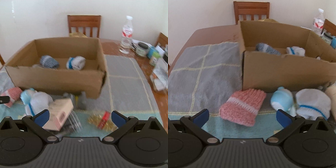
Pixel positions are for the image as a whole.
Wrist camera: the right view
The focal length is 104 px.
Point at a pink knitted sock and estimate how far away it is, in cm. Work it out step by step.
Pixel: (242, 107)
Endpoints: (228, 98), (258, 111)
Apparent size = sqrt((258 - 228)^2 + (111 - 98)^2) = 33 px
True size: about 6.0 cm
Depth = focal length * true size / apparent size = 104 * 6.0 / 33 = 18.9 cm
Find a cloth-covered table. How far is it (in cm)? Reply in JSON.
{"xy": [195, 70], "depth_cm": 28.3}
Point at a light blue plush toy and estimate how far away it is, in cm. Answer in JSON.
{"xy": [282, 99], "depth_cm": 17.9}
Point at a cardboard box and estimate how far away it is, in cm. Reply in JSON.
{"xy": [285, 72], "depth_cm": 17.7}
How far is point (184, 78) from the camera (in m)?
0.261
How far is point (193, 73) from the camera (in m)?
0.275
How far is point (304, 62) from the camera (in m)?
0.156
